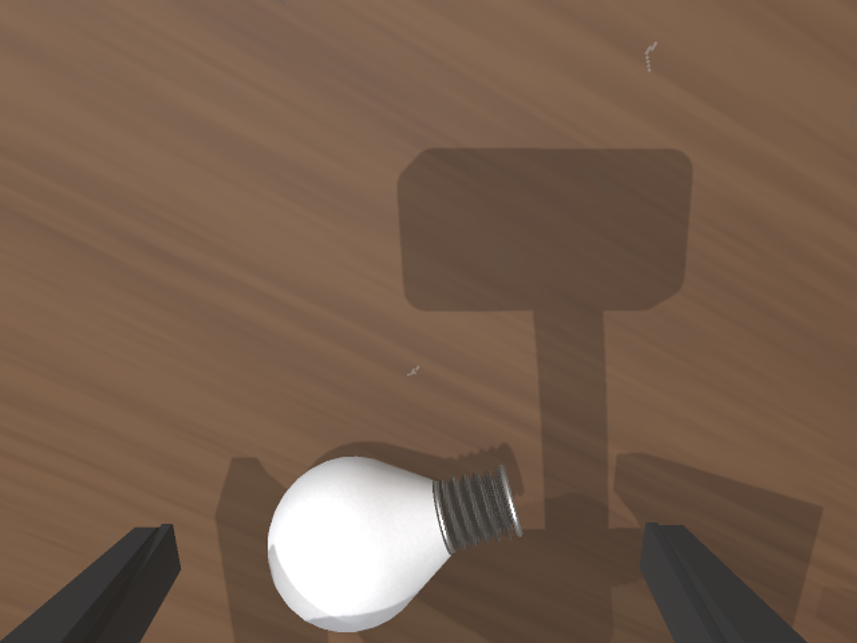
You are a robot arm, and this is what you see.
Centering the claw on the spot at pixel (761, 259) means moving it 3 in to the right and 2 in up.
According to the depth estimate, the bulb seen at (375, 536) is 5 in from the camera.
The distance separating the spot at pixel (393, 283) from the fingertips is 2 in.
